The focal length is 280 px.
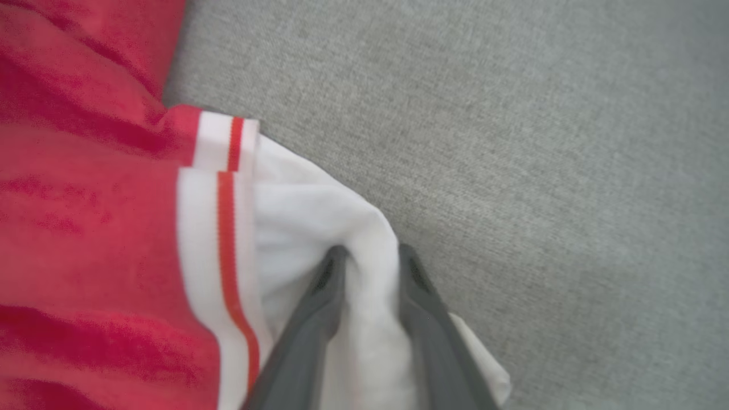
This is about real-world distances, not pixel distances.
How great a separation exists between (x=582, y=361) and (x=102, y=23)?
0.20 metres

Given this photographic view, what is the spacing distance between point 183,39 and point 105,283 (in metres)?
0.08

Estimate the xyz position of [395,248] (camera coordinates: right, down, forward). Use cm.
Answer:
(1.0, 1.4, 8.6)

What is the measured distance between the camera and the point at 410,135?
0.10 metres

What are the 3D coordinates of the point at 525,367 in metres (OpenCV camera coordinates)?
(0.057, 0.058, 0.097)

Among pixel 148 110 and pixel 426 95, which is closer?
pixel 148 110

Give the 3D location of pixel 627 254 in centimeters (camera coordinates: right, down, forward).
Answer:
(10.3, 2.0, 10.5)

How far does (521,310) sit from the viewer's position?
0.322 ft

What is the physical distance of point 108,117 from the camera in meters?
0.08

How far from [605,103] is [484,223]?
74mm

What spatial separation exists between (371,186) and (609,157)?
0.10 meters

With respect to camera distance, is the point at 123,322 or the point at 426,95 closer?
the point at 123,322

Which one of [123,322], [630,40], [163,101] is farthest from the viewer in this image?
[630,40]

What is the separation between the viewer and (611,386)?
0.10 metres

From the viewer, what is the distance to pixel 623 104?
0.11 meters

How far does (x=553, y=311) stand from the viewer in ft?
0.33

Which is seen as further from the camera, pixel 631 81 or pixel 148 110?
pixel 631 81

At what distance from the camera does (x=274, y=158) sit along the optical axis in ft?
0.28

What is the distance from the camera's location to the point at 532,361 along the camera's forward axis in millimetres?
97

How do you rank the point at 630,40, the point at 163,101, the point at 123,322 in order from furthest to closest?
1. the point at 630,40
2. the point at 163,101
3. the point at 123,322

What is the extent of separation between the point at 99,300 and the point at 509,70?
0.15 metres

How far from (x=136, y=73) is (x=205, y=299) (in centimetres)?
7.0

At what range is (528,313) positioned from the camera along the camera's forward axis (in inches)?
3.87
